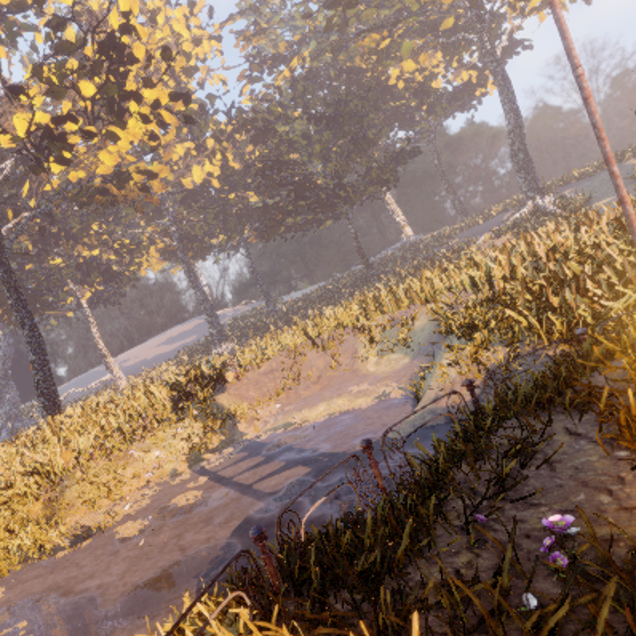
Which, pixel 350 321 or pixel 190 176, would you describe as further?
pixel 190 176

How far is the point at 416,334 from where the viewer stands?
17.5 m

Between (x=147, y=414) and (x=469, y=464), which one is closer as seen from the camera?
(x=469, y=464)

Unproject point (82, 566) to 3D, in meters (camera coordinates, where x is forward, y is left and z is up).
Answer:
(9.31, 4.66, -4.91)

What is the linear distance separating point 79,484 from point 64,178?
42.3 metres

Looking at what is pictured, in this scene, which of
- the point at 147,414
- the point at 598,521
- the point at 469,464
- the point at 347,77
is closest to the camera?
the point at 598,521

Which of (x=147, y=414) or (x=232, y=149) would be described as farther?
(x=232, y=149)

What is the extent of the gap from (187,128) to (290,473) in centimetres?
4147

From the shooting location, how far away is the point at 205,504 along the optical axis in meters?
10.6

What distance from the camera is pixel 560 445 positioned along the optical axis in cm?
553

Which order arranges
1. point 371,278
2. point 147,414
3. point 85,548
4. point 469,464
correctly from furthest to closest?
point 371,278, point 147,414, point 85,548, point 469,464

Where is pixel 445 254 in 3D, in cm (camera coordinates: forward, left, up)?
(3860, -882, 441)

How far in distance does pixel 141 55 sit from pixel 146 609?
925 inches

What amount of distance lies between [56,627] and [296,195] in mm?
34906

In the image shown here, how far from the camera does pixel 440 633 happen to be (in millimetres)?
3243

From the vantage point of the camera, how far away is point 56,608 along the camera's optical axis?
25.5ft

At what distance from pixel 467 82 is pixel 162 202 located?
1278 inches

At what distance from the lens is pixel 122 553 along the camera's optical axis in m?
9.27

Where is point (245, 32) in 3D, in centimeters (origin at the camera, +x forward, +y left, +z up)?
(6498, 951, 3523)

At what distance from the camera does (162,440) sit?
51.2 feet

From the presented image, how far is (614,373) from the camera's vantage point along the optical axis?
6.27 metres

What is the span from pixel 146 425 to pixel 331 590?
14270 mm

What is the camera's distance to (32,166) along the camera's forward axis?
2355cm
